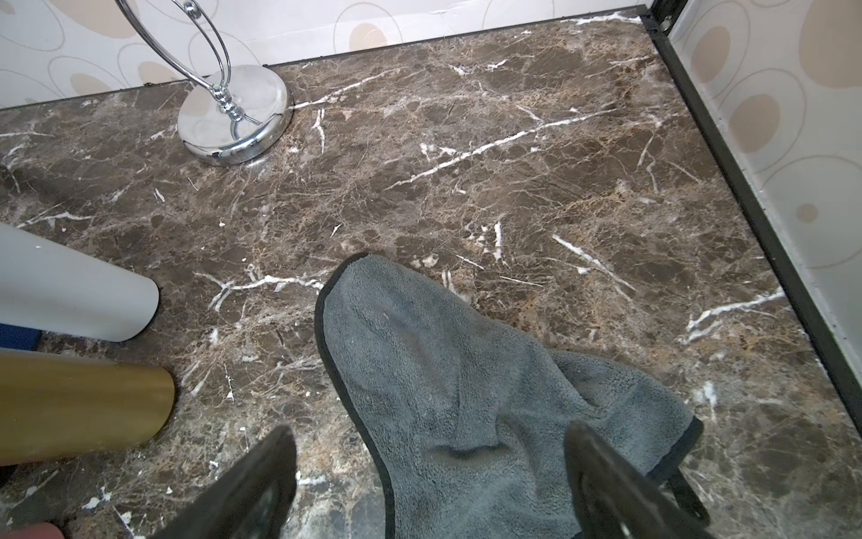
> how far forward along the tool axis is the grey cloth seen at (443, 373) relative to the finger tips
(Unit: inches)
4.8 inches
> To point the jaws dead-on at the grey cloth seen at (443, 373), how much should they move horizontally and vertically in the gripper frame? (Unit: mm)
Right 11 millimeters; down 95 millimeters
